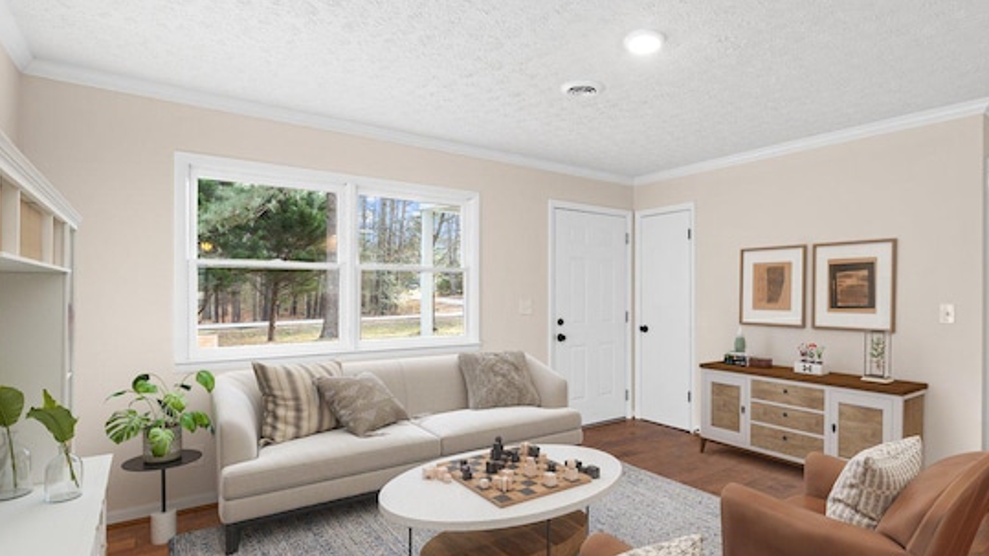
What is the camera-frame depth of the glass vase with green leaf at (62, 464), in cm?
198.6
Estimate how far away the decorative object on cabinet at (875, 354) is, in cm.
380.9
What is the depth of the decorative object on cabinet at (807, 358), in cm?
406.6
